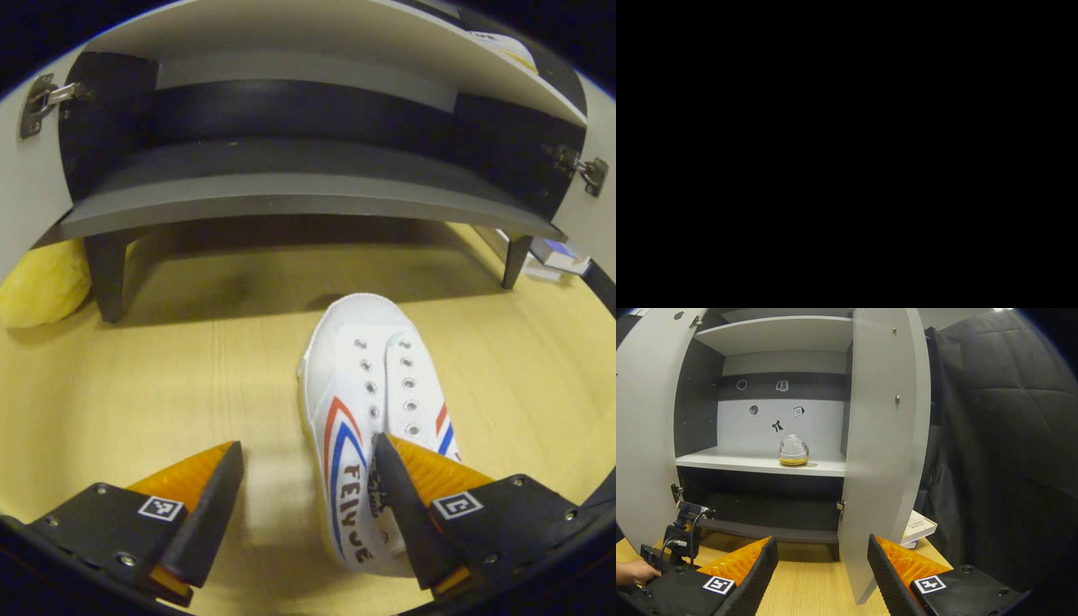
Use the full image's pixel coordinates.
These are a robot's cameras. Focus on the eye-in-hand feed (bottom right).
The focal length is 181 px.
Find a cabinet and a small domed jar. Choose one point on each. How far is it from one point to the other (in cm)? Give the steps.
Cabinet: pixel (777, 335), depth ≈ 41.6 cm
Small domed jar: pixel (793, 451), depth ≈ 39.5 cm
Offset across the image ≈ 43.5 cm
Depth offset = 41.6 − 39.5 = 2.1 cm
Total distance = √(offset across the image² + depth offset²) = √(43.5² + 2.1²) = 43.6 cm
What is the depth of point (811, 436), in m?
0.644
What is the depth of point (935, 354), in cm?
78.1
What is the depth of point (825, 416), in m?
0.627
